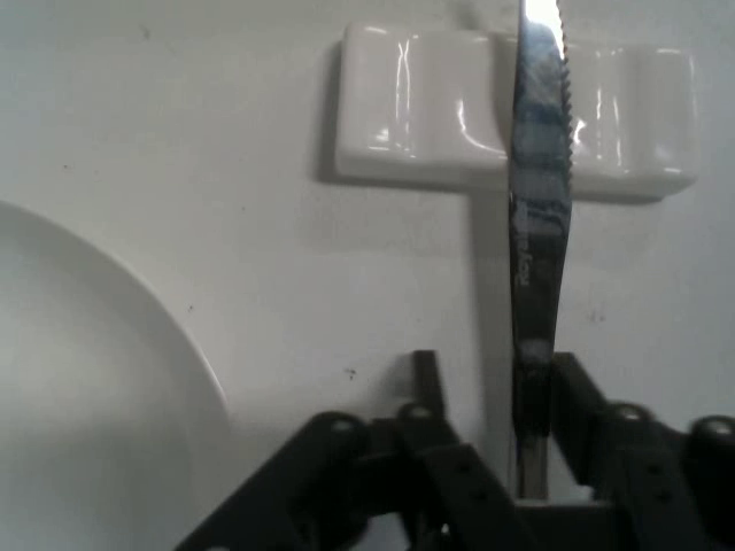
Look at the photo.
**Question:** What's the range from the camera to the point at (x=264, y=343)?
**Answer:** About 20.8 centimeters from the camera.

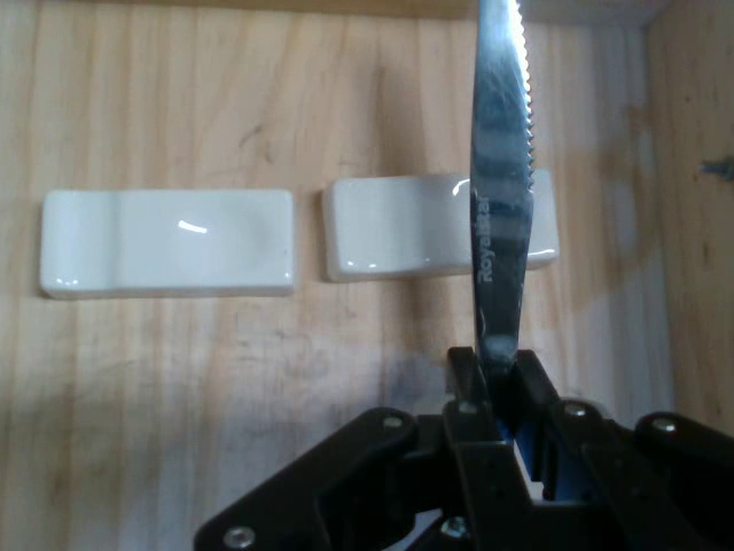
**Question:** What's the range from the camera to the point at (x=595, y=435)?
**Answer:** About 12.8 centimeters from the camera.

